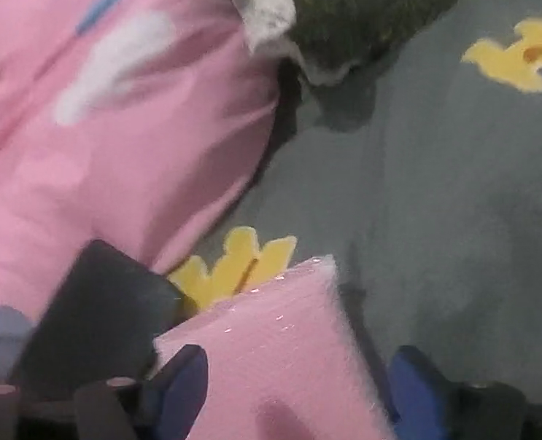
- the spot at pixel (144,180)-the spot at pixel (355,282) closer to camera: the spot at pixel (355,282)
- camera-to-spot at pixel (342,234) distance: 26.6 cm
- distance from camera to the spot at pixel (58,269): 32.2 cm
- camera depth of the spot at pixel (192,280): 30.3 cm
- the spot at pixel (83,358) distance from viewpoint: 29.1 cm
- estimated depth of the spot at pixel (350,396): 19.5 cm
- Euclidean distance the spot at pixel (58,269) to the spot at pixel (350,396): 20.9 cm
